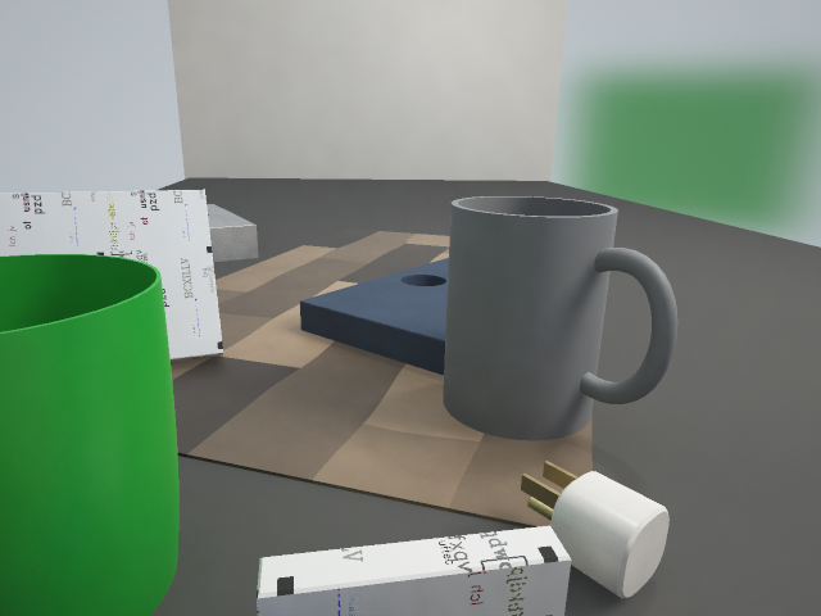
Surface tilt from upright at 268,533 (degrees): 90°
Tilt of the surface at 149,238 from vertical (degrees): 28°
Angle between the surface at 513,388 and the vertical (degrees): 0°
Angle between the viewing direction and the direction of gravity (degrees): 72°
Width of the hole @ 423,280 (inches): 1.5 inches
